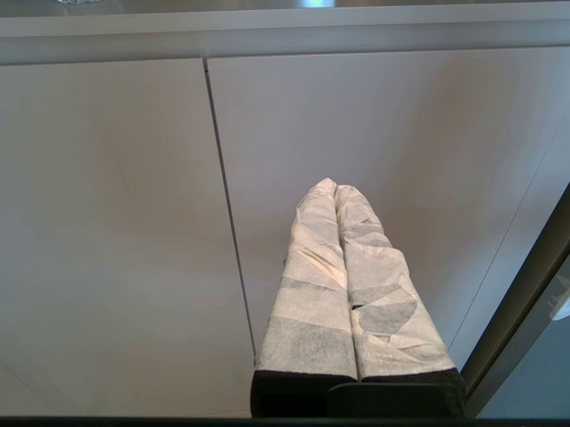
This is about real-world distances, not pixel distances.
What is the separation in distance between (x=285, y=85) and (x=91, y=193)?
0.29 m

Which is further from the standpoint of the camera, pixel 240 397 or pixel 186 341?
pixel 240 397

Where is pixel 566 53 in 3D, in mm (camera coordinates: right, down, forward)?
(314, -179, 417)

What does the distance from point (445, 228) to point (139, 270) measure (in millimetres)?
498

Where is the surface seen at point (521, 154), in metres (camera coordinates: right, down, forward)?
(0.326, -0.081, 0.516)

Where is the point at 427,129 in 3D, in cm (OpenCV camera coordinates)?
(17.9, -10.5, 47.7)

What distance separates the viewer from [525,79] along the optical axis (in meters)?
0.44

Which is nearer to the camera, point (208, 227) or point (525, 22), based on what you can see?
point (525, 22)

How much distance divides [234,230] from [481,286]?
0.52 meters

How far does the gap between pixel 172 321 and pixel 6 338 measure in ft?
1.04

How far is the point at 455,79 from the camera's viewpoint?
43.1 centimetres

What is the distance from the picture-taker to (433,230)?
2.021 feet

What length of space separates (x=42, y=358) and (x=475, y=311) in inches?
36.63

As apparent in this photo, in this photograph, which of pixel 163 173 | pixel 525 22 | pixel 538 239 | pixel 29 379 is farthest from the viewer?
pixel 29 379

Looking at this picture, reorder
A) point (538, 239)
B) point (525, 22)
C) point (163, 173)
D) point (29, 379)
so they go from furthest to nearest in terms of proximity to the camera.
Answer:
point (29, 379)
point (538, 239)
point (163, 173)
point (525, 22)

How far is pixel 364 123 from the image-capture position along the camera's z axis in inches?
18.31

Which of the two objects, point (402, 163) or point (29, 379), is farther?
point (29, 379)

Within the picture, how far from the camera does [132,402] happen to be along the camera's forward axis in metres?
1.04

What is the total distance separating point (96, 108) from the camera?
0.43 meters

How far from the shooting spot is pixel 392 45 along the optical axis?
0.41 meters

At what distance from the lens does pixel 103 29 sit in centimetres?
36.6

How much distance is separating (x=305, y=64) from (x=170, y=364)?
74.9cm

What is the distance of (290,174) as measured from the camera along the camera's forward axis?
512 mm
